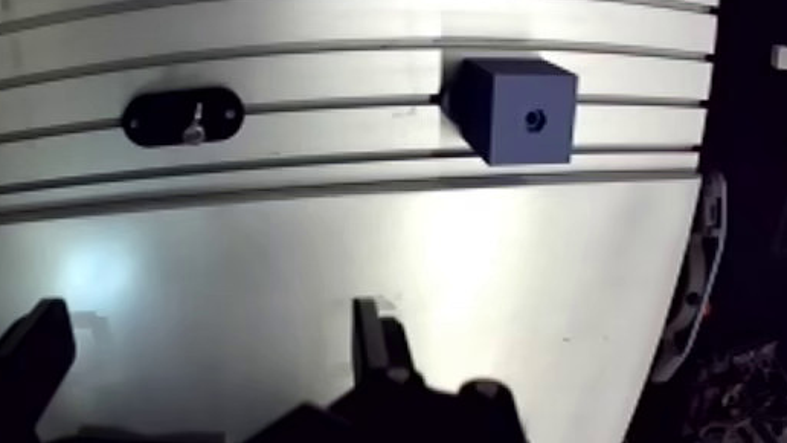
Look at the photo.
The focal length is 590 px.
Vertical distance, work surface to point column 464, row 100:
2 cm.
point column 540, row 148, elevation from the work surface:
7 cm.
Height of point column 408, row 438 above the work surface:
40 cm.
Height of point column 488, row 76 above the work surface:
6 cm.
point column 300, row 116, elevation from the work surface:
0 cm.
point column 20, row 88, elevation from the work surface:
0 cm.
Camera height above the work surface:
48 cm.
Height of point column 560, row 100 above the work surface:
7 cm.
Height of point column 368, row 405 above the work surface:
40 cm.
